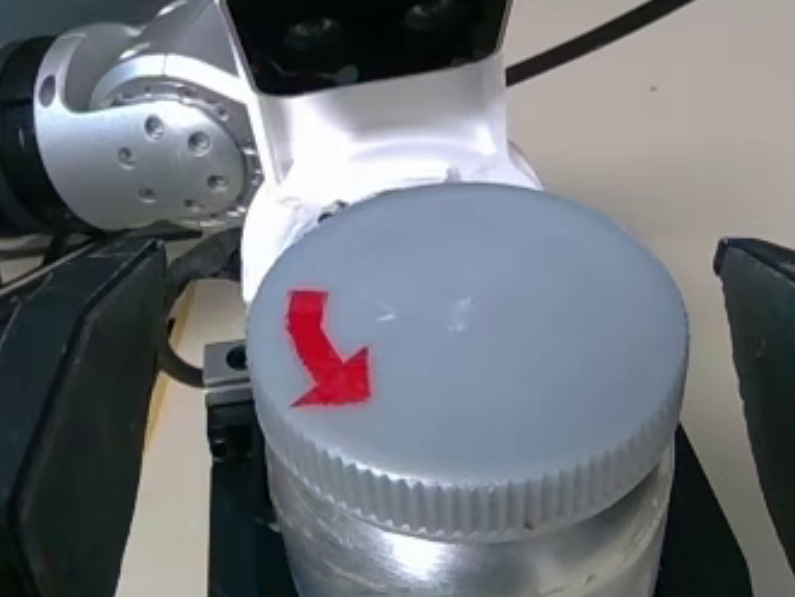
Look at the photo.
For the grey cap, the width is 47 mm.
